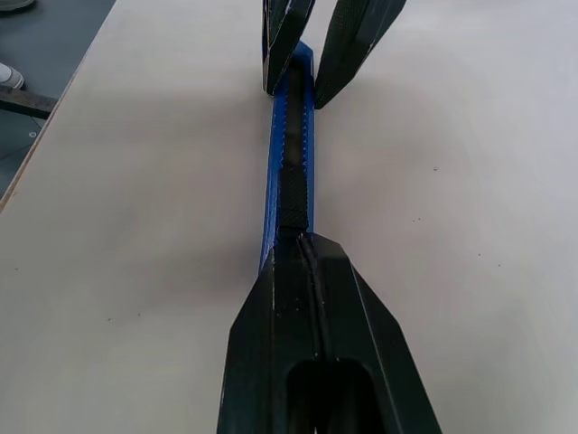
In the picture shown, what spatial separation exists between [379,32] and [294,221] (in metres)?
0.060

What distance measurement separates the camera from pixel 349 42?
0.102m

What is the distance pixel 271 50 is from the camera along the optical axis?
0.369 feet

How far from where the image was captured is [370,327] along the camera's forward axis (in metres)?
0.062

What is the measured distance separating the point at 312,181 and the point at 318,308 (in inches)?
2.17

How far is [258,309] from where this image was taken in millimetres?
64

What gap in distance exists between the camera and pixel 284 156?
10.8 cm

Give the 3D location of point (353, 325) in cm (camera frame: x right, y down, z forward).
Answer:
(1.2, 1.9, 6.0)

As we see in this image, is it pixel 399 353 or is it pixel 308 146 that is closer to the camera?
pixel 399 353

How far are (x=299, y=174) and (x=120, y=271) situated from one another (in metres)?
0.057

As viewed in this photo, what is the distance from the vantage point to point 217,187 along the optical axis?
0.116 meters

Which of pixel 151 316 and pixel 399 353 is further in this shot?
pixel 151 316

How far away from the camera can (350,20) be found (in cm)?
10.1

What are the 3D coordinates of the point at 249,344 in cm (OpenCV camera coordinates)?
(-0.6, 2.1, 5.9)

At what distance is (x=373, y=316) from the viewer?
0.210 feet

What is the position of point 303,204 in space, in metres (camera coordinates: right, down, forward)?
(0.006, -0.003, 0.098)

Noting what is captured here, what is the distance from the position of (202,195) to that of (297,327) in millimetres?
66

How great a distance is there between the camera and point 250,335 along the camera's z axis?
0.197 ft

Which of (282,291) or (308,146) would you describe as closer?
(282,291)

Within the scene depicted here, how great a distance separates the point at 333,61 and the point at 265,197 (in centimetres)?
4.8

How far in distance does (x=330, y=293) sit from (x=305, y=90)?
8.2cm
